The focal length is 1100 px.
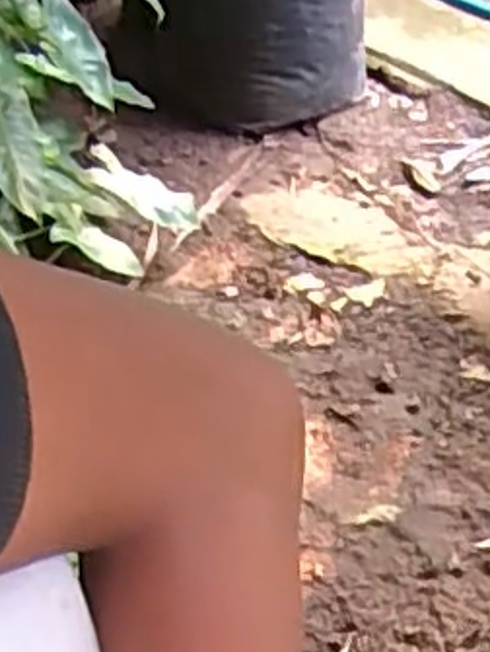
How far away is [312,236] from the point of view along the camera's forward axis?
3.870 ft

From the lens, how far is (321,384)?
1.005 metres

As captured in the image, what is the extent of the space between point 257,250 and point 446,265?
19.8 cm

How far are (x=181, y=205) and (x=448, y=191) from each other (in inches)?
12.81

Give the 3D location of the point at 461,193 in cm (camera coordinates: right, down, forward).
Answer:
(24.7, -15.0, 124.6)

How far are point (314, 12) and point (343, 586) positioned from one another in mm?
697

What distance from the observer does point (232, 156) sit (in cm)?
130.2

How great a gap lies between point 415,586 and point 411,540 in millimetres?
40

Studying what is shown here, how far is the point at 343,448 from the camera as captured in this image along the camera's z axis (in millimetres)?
939

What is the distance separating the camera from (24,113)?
0.804 metres

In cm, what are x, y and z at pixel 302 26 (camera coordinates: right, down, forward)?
(6.6, -34.2, 126.2)

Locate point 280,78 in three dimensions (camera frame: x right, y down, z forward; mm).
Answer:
(43, -293, 1312)

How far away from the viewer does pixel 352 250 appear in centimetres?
116.3

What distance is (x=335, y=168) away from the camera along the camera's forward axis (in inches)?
50.77

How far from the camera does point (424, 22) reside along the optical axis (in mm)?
1566

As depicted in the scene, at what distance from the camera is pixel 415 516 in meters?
0.886

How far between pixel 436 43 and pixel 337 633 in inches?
37.23
